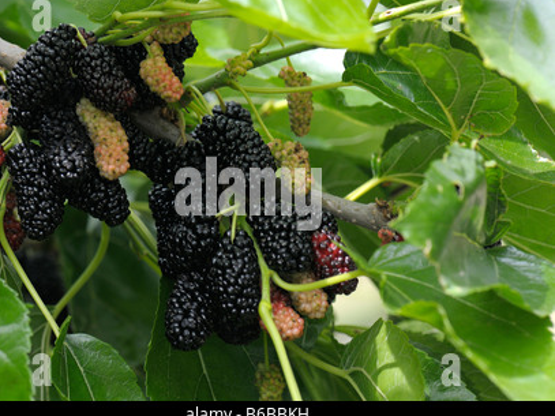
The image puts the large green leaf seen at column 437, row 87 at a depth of 0.264 m.
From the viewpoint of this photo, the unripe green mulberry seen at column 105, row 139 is 0.264 m away.
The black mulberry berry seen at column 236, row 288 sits 0.257 m from the camera.
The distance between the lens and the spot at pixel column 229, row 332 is 0.268 m.
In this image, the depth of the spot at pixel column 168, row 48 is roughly 0.268 m.
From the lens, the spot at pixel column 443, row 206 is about 0.219 m away.
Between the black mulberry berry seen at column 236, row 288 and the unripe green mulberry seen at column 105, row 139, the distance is 0.051 m.
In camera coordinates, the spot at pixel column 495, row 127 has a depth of 0.269 m.
